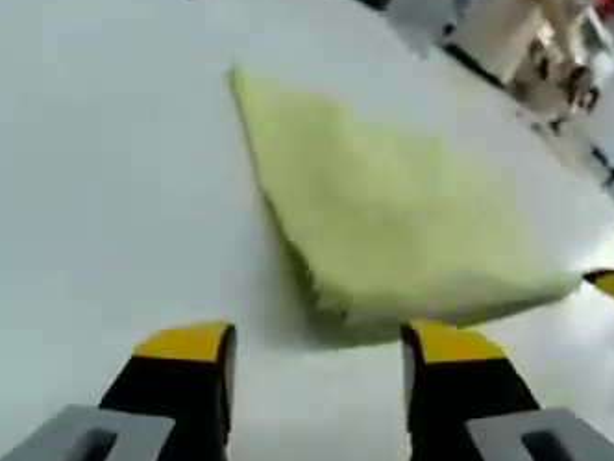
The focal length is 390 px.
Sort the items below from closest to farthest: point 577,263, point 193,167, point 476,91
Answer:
point 193,167, point 577,263, point 476,91

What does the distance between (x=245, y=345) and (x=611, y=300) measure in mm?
548

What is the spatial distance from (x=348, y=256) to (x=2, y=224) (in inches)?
6.47

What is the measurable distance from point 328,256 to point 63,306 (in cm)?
12.5

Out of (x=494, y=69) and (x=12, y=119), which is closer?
(x=12, y=119)

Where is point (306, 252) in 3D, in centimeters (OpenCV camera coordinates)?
(0.0, 1.1, 19.3)

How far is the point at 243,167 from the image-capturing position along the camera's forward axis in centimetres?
22.6

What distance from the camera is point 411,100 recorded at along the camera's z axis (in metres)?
0.516

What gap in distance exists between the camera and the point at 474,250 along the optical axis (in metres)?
0.294

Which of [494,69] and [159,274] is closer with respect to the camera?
[159,274]

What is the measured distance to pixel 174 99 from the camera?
232mm

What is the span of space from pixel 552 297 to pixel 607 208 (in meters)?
1.052

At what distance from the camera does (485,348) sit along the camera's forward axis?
0.309 feet

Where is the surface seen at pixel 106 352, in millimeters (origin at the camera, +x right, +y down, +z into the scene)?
(-69, 45, 120)

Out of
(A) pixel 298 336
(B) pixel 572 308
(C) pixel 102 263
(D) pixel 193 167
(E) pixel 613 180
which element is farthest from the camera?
(E) pixel 613 180

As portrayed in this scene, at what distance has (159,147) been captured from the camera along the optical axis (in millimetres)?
199

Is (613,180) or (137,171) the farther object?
(613,180)

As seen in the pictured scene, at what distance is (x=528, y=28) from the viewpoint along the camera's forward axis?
1181 millimetres

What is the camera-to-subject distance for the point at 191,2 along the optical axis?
0.355 metres

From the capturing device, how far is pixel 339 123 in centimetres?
31.2

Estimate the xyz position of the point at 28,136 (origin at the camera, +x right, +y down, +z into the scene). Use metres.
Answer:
(-0.134, -0.038, 0.150)

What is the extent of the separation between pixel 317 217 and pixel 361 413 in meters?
0.108
